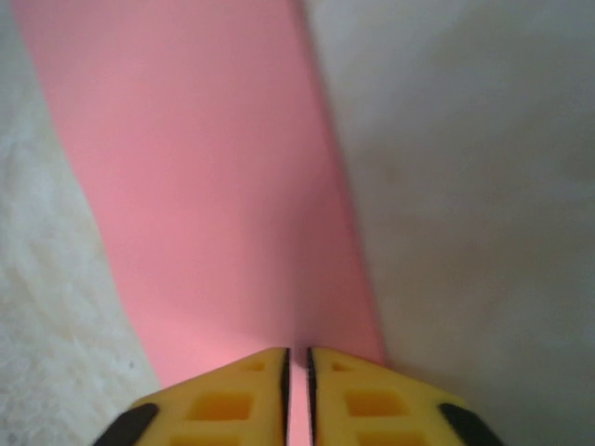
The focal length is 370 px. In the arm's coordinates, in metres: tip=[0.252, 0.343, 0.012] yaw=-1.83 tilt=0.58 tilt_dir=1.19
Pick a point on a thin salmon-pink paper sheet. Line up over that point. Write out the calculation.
Thin salmon-pink paper sheet: pixel (187, 102)
Where the gripper would land: (304, 359)
Offset right in the picture ≈ -0.034 m
Offset up in the picture ≈ 0.062 m
Picture right, in the arm's axes = (cos(yaw), sin(yaw)) = (cos(-1.83), sin(-1.83)) = (-0.256, -0.967)
Picture up, in the arm's axes = (-sin(yaw), cos(yaw)) = (0.967, -0.256)
Move = offset right · picture right + offset up · picture up = -0.034 · (-0.256, -0.967) + 0.062 · (0.967, -0.256) = (0.069, 0.017) m
Target = tip + move = (0.252, 0.343) + (0.069, 0.017) = (0.321, 0.360) m
Distance to move = √(0.069² + 0.017²) = 0.071 m
Already lined up (within 0.02 m)? 0.071 ≥ 0.02, so no
